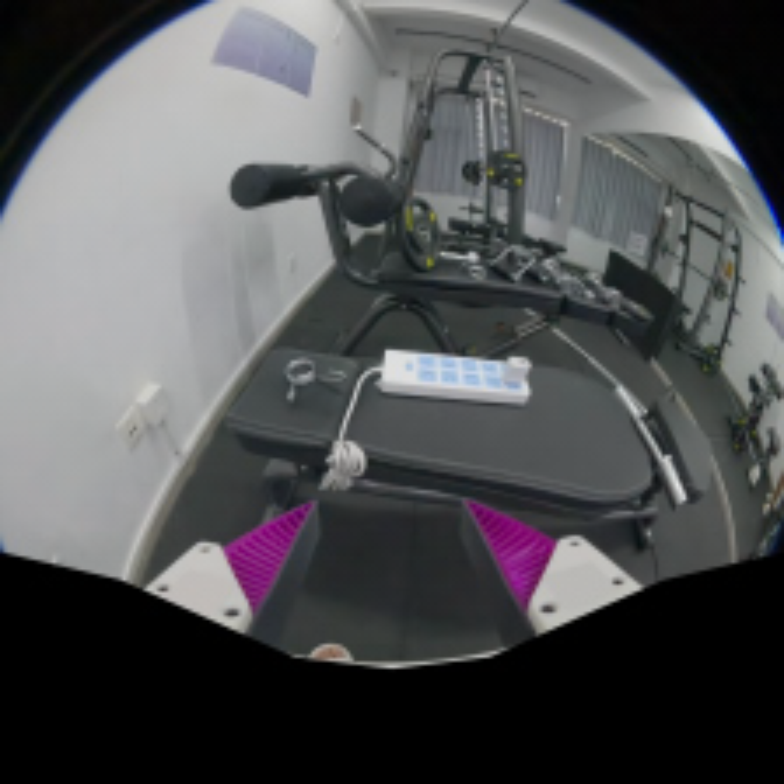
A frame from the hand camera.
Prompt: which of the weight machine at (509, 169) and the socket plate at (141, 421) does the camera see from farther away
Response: weight machine

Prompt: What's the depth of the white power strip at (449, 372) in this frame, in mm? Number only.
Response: 598

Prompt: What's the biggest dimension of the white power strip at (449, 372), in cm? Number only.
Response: 28.7

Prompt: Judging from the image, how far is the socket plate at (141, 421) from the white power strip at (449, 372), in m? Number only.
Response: 0.829

